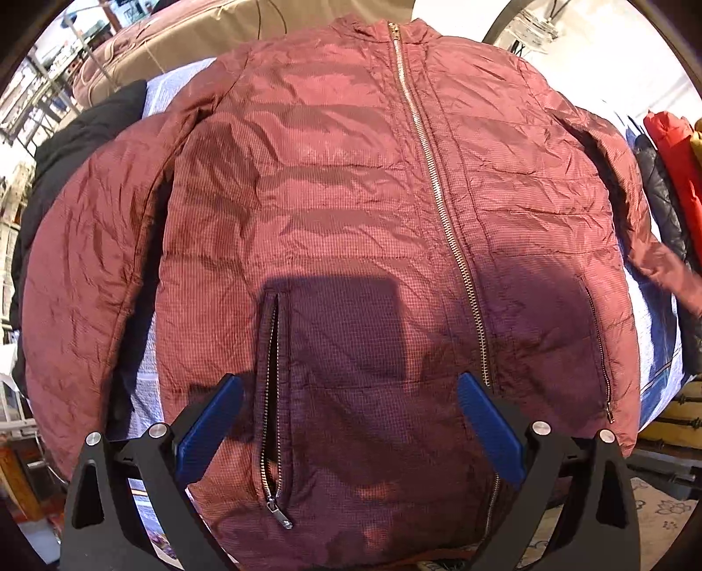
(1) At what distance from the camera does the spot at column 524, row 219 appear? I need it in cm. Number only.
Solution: 20.5
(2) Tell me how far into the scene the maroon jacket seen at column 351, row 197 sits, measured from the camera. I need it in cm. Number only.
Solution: 19.5
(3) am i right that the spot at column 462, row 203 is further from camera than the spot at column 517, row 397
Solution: Yep.
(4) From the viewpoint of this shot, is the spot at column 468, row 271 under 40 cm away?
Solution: Yep.
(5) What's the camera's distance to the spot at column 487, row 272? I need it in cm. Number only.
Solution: 19.2
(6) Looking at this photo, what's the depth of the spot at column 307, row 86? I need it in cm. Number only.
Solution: 21.1
